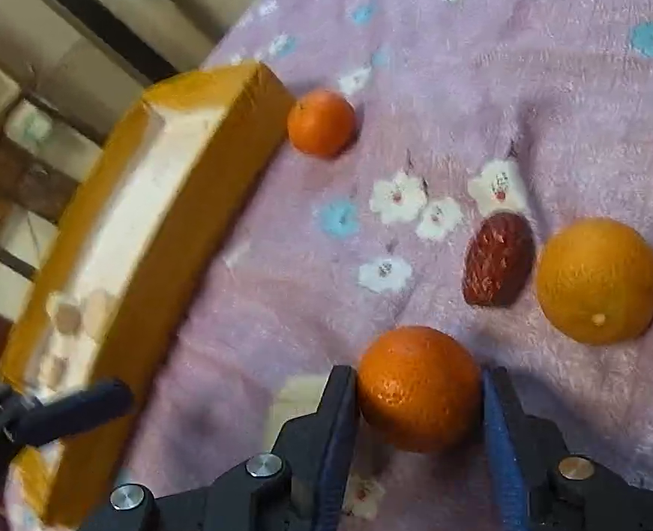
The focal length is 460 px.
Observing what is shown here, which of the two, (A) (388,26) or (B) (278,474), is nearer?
(B) (278,474)

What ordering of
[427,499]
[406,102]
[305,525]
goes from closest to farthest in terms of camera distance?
[305,525] → [427,499] → [406,102]

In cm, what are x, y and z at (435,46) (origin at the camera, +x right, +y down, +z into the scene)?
(5.3, -11.5, 21.7)

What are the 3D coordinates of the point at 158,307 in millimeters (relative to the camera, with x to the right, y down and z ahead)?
(-94, 23, 243)

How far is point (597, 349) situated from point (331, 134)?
0.509 ft

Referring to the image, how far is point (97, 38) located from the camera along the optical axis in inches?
62.17

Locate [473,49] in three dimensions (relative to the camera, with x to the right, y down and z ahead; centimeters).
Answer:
(6.6, -10.3, 19.4)

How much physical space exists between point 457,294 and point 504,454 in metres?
0.066

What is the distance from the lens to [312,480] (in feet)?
0.257

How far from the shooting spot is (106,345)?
0.225 meters

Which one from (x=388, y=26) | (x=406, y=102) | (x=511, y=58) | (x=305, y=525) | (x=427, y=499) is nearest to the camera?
(x=305, y=525)

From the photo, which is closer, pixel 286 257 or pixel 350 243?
pixel 350 243

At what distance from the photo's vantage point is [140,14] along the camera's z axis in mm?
1592

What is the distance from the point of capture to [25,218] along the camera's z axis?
1.863 meters

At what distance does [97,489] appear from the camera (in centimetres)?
22.9

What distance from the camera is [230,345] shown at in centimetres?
21.2

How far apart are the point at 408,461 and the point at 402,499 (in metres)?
0.012

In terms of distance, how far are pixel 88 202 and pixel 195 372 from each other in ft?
0.898

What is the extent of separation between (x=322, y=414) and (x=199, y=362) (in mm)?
139

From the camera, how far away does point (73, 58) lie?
1764 millimetres

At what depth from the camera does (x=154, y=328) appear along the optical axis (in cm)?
24.3

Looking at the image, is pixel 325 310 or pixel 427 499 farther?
pixel 325 310

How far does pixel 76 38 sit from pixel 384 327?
2.159 meters
